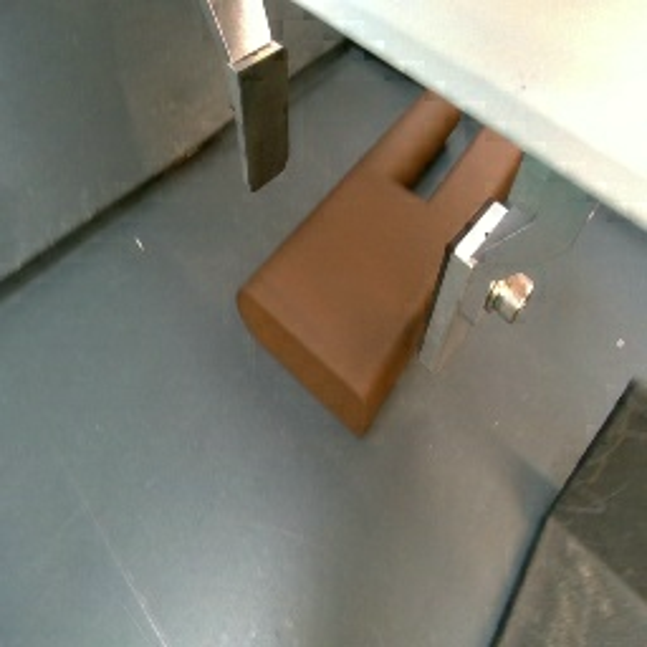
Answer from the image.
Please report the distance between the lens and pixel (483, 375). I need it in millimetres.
158 millimetres
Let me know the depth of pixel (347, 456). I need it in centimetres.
14.3 centimetres
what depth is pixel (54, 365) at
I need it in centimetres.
16.0 centimetres
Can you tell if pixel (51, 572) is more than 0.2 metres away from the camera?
nope
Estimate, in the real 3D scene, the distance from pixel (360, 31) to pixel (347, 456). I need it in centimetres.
10.2 centimetres
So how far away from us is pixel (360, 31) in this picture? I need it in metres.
0.082 metres
